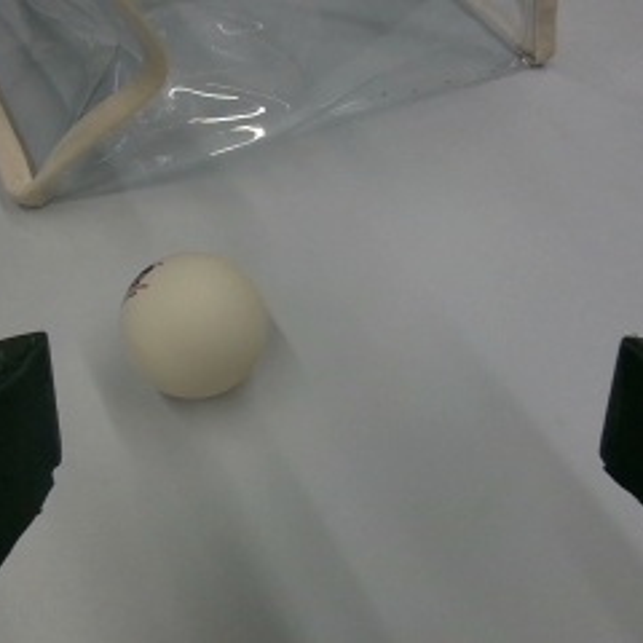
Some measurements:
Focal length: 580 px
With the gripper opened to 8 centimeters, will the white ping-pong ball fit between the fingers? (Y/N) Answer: Y
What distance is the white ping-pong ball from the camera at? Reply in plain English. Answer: Estimated at 14.3 centimeters.
